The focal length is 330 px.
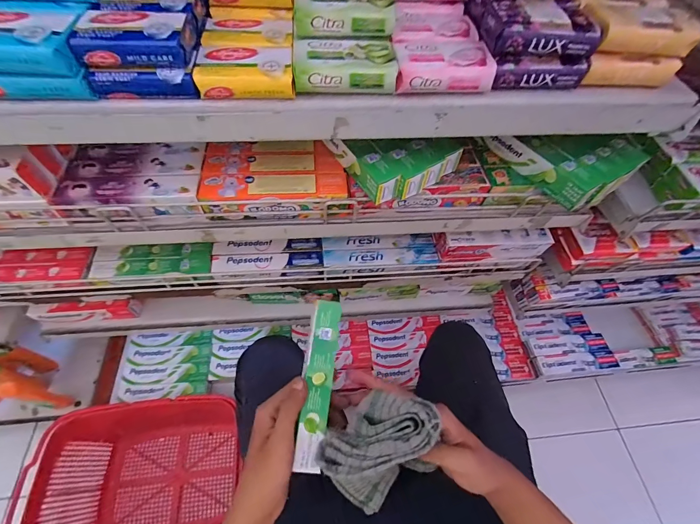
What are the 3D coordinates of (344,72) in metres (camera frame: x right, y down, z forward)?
(-0.004, -0.149, 0.259)

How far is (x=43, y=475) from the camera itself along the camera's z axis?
657 millimetres

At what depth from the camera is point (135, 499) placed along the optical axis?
2.601 feet

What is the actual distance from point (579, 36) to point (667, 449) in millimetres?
1526

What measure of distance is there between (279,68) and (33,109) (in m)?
0.196

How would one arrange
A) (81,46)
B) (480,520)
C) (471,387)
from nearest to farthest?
(81,46) < (480,520) < (471,387)

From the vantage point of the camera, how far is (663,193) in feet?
1.446

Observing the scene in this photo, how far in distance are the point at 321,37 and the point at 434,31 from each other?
103mm

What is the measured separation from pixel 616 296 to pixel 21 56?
89.3 centimetres

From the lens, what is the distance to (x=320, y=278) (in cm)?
51.9

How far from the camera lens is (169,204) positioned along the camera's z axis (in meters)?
0.361

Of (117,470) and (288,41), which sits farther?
(117,470)

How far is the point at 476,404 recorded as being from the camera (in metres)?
0.533

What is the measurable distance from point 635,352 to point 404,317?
62.8 centimetres

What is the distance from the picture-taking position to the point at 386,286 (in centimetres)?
63.8

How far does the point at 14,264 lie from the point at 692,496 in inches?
76.72

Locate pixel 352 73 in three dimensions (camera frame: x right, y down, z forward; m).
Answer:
(0.002, -0.149, 0.259)

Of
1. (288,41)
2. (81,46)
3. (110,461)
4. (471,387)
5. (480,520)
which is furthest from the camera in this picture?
(110,461)

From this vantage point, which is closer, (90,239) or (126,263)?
(90,239)

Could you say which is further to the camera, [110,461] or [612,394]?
[612,394]

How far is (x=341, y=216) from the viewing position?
400 mm

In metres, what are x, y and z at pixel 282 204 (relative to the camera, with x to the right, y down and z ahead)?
(-0.076, -0.065, 0.367)

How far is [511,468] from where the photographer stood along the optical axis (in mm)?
328
